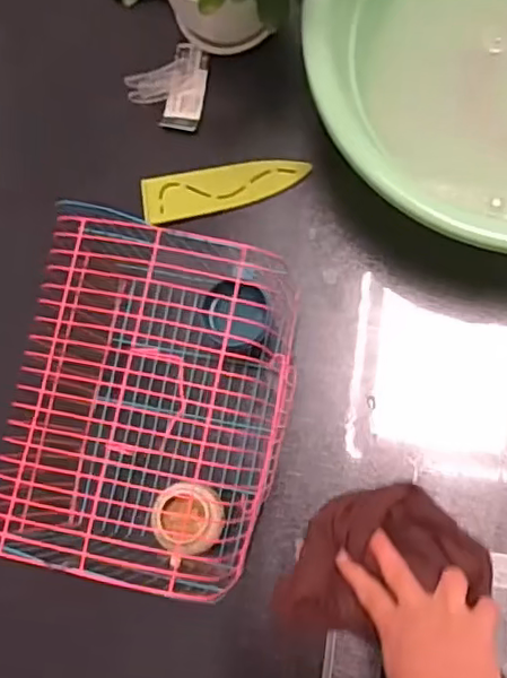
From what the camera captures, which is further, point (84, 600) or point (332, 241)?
point (84, 600)

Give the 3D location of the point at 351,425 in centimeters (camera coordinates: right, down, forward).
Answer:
(8.4, 7.4, 57.4)

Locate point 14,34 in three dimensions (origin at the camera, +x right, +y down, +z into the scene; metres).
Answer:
(-0.239, -0.304, 0.711)

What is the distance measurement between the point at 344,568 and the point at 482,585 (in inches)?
4.37

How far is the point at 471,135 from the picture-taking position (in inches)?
23.58

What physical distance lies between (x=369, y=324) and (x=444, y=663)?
273mm

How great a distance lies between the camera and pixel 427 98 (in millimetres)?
602

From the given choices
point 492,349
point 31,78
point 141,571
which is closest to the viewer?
point 141,571

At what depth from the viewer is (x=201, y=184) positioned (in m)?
0.629

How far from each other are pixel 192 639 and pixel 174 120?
55.8 cm

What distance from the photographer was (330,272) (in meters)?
0.598

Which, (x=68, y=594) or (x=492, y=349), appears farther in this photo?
(x=68, y=594)

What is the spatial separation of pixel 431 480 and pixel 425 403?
0.064 m

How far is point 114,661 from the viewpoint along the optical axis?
0.745 meters

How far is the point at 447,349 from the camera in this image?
57.3 centimetres

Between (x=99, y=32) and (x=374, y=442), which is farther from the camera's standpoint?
(x=99, y=32)

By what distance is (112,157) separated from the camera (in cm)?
74.6

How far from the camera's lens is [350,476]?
56.9 centimetres

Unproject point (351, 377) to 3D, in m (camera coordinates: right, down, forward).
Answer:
(0.084, 0.033, 0.578)

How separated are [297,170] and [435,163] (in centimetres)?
12.2

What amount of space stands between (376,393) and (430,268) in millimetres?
120

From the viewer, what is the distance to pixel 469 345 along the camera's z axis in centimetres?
57.0

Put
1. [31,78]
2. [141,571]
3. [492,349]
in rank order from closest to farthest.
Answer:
[141,571]
[492,349]
[31,78]
